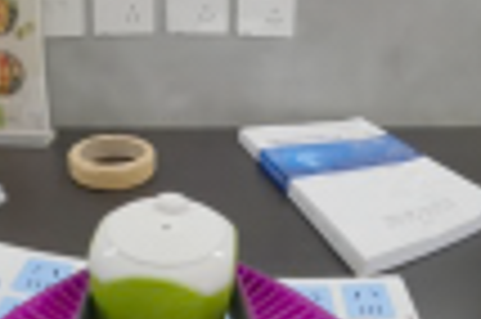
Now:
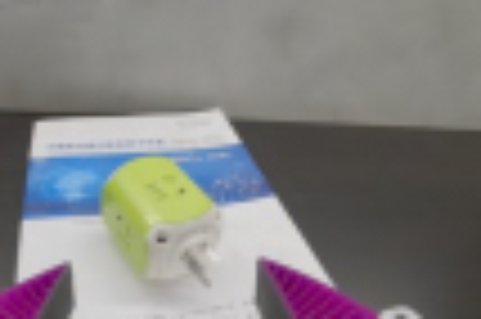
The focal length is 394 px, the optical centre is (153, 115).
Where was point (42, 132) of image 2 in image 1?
[253, 134]
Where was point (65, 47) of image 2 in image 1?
[252, 72]
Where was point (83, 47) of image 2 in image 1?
[266, 72]
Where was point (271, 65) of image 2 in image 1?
[389, 84]
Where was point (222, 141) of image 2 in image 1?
[375, 134]
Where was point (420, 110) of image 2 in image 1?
[477, 112]
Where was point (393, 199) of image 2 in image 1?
out of view
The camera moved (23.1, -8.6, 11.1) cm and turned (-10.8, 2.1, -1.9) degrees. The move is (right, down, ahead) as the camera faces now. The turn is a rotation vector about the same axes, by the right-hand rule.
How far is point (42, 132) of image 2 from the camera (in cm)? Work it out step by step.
In image 1: (253, 134)
Lens distortion: small
Without the rotation = (253, 134) rotated by (10.8, -2.1, 1.9) degrees = (239, 63)
Disparity in x = 239 - 42 = 197 px
Pixels from centre = 239 - 153 = 86 px
Depth = (focal length * move right - pixels from centre * move ahead) / disparity = (394 * 23.1 - 86 * 11.1) / 197 = (9101.4 - 954.6) / 197 = 8146.8 / 197 = 41.4 cm
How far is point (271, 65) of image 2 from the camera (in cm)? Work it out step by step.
In image 1: (389, 84)
Lens distortion: too large to triangulate
Depth ≈ 45.0 cm
